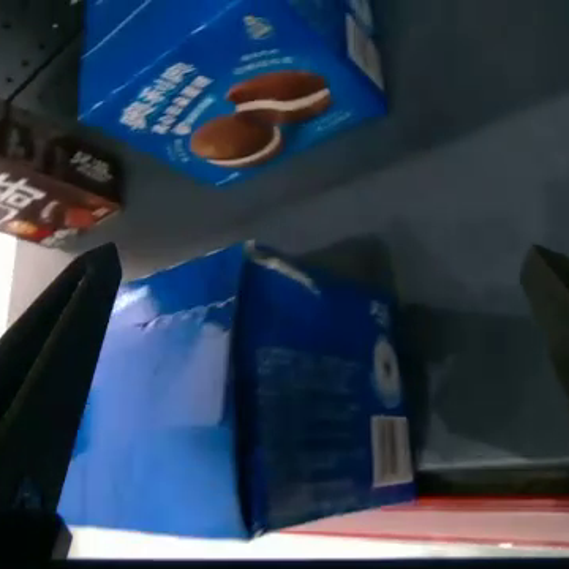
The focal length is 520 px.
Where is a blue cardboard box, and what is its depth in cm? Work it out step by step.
Pixel: (248, 395)
Edge pixels: (210, 255), (240, 538)
Apparent size = √((240 - 210)² + (538 - 255)²) = 285 px
Actual size ≈ 7.6 cm
Depth = focal length · actual size / apparent size = 520 · 7.6 / 285 = 13.9 cm
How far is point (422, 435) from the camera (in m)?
0.195
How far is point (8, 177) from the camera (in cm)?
31.3
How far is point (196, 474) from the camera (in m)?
0.133
